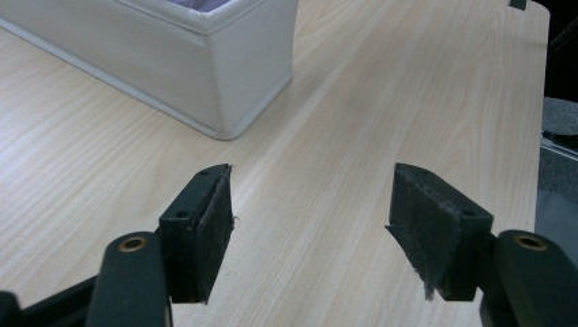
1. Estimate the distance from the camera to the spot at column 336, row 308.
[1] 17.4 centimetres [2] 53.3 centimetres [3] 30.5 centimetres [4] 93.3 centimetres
1
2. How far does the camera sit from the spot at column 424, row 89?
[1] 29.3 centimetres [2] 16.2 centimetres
1
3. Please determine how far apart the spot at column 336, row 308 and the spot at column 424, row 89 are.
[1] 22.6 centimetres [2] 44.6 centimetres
1
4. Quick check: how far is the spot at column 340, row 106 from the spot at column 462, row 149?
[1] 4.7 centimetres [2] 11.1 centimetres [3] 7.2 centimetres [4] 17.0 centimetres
2
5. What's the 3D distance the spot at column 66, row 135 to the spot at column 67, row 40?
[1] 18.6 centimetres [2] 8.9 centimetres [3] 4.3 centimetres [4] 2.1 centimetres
2
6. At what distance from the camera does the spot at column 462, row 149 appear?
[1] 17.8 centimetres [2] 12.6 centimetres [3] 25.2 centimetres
3
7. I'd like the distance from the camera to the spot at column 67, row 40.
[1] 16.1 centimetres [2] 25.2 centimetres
2
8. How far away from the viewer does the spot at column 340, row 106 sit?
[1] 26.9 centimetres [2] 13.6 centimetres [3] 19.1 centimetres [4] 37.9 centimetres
1
